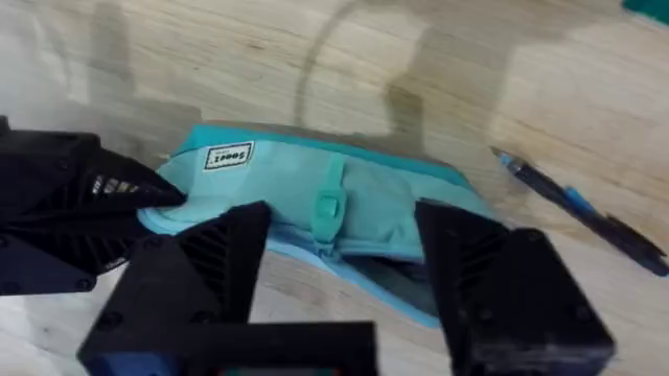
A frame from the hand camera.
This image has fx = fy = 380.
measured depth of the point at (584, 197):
26.5 centimetres.
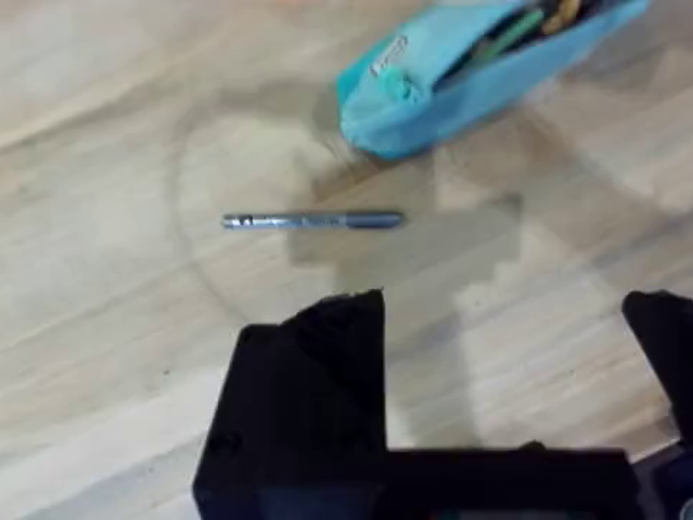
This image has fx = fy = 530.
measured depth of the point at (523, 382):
47.0 centimetres.
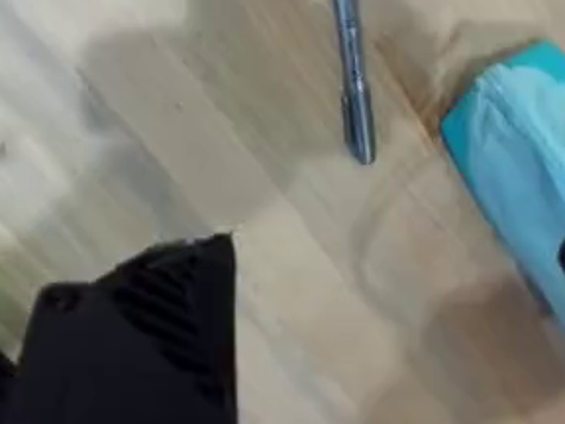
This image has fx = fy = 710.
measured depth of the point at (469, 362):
51.0 centimetres.
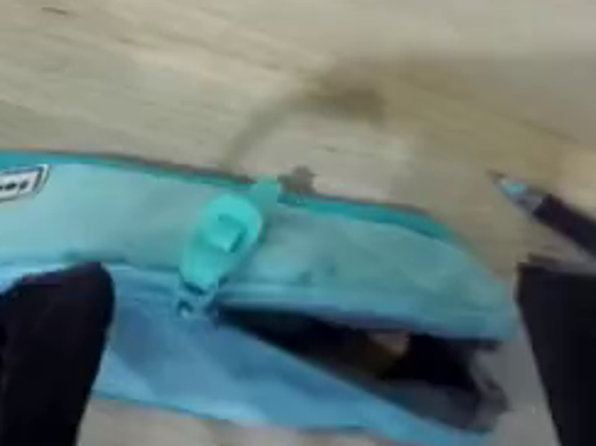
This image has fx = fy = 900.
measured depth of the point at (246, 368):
29.1 centimetres.
